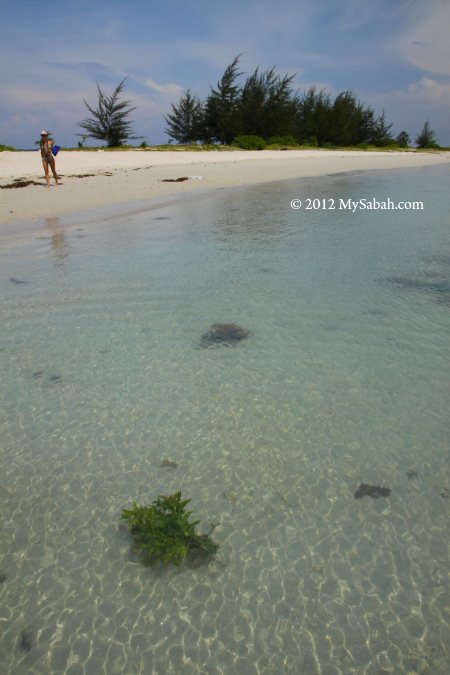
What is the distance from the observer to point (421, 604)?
2223mm

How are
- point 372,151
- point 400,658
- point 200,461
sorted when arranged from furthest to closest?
point 372,151 → point 200,461 → point 400,658

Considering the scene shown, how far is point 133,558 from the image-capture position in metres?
2.47

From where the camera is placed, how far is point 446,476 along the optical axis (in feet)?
9.77

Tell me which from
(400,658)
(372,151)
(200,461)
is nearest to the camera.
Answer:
(400,658)

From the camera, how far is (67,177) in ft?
61.1

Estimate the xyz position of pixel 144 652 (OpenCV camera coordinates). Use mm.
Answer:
(-392, 1532, 2047)

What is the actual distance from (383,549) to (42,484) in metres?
2.28

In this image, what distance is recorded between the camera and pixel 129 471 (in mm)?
3070

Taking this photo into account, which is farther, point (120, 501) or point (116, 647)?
point (120, 501)

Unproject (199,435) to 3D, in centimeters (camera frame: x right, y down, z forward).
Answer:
(-21, 80, 342)

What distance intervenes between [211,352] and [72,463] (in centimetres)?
199

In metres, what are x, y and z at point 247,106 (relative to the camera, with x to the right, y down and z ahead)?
(2.11, -21.70, 39.53)

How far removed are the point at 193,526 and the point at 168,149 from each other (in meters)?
29.3

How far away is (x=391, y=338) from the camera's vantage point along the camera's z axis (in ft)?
16.1

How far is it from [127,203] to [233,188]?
5.76 m

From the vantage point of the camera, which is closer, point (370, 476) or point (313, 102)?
point (370, 476)

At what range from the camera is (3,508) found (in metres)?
2.77

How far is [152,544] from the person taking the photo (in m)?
2.47

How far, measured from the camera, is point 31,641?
2.09 meters

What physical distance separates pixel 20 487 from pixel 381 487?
2.50m

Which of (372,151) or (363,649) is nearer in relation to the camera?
(363,649)

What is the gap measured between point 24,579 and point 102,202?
13779 millimetres
